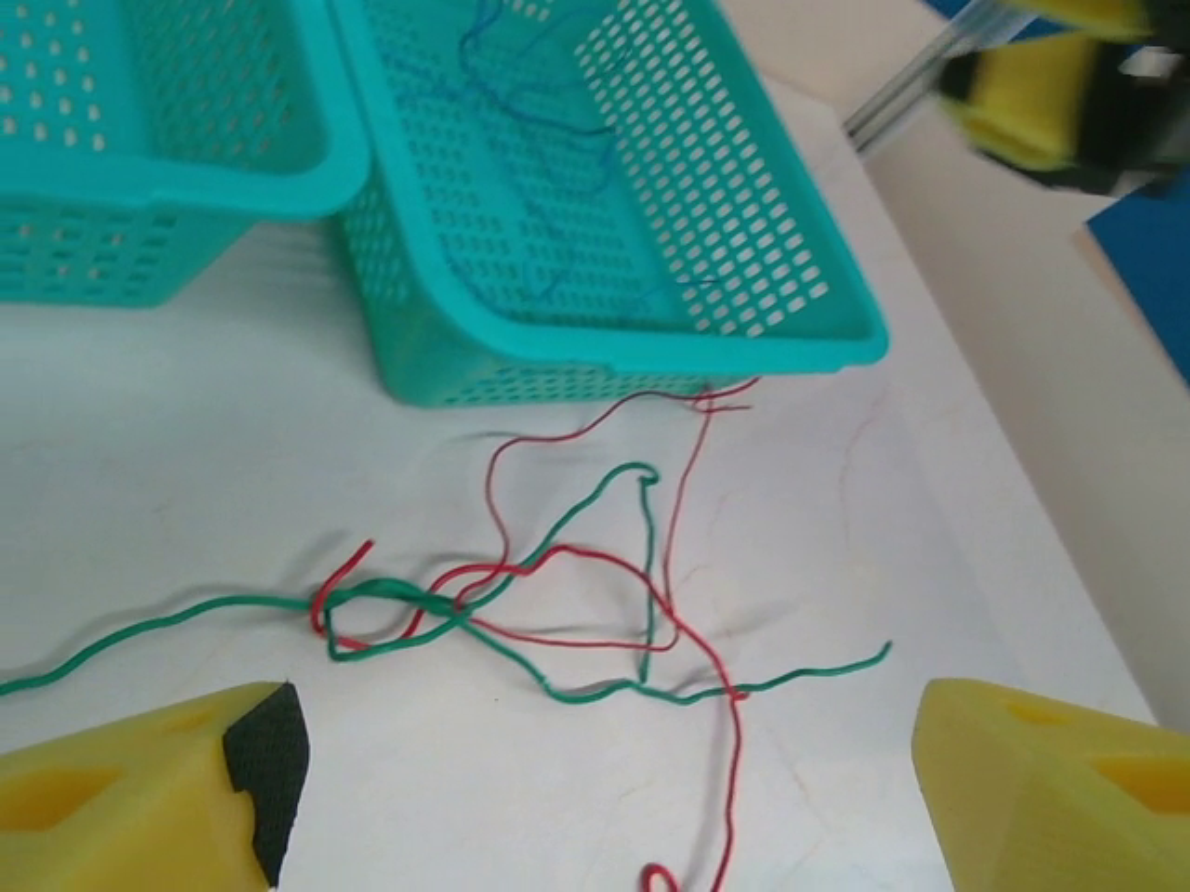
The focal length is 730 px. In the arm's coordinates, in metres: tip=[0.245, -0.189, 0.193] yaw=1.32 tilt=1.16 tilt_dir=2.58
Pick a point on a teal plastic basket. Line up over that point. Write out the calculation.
Teal plastic basket: at (588, 218)
Where the gripper would land: (259, 849)
Error right in the image ≈ 0.099 m
Error up in the image ≈ 0.337 m
Image right, in the arm's axes = (cos(yaw), sin(yaw)) = (cos(1.32), sin(1.32)) = (0.248, 0.969)
Image up, in the arm's axes = (-sin(yaw), cos(yaw)) = (-0.969, 0.248)
Move = error right × image right + error up × image up = 0.099 × (0.248, 0.969) + 0.337 × (-0.969, 0.248) = (-0.302, 0.180) m
Goal = tip + move = (0.245, -0.189) + (-0.302, 0.180) = (-0.057, -0.009) m
Length of the move = √((-0.302)² + 0.180²) = 0.352 m
Lined up before moving (within 0.02 m)? 0.352 ≥ 0.02, so no
